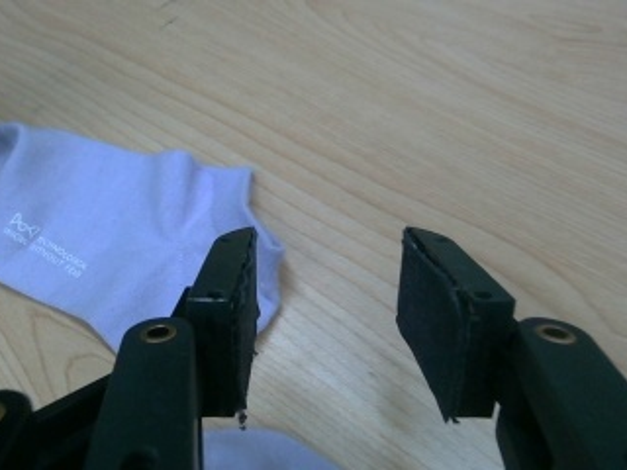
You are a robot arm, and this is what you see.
From the lens, the point at 324,378 is about 142mm away.
From where the picture was taken, the point at 482,202 is about 176mm away.
Between the point at 67,435 and the point at 598,237, the distance is 178mm.
From the look of it, the point at 479,134 is 197mm from the camera.
The vector from the point at 324,378 to the point at 479,134 has a length of 130mm.
Comparing the point at 67,435 and the point at 28,151, the smaller distance from the camera belongs to the point at 67,435.
